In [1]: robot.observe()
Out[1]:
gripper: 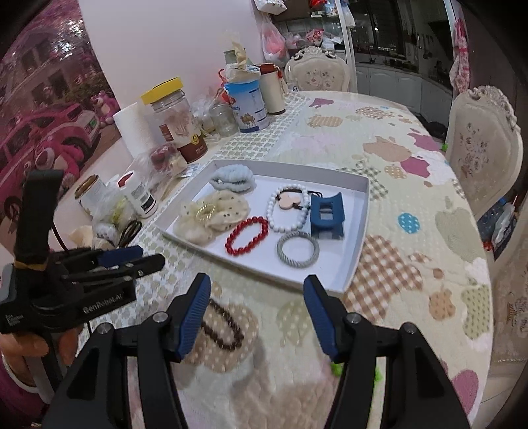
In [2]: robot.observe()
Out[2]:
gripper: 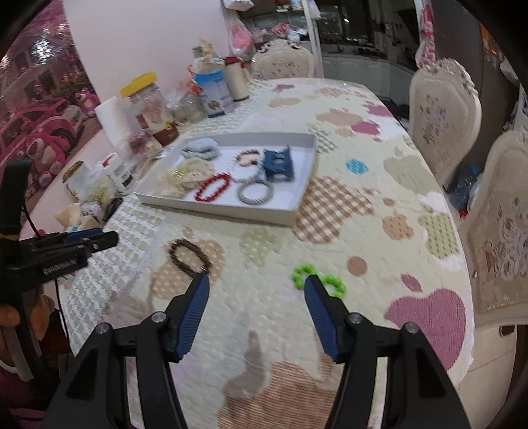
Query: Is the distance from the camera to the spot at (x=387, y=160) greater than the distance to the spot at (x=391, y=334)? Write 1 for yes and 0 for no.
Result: 1
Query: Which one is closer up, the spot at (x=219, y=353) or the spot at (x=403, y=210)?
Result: spot at (x=219, y=353)
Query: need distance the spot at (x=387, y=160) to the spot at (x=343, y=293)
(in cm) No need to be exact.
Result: 28
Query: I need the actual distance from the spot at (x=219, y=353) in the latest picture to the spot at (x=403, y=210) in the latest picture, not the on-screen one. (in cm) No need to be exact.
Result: 31
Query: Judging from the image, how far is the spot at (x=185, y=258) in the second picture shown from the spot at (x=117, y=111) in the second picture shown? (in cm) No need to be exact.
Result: 52
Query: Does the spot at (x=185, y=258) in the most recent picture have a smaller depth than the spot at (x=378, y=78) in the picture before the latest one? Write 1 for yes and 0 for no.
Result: 1
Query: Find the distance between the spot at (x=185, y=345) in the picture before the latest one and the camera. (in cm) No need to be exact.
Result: 7
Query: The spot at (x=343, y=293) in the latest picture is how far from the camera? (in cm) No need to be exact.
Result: 20
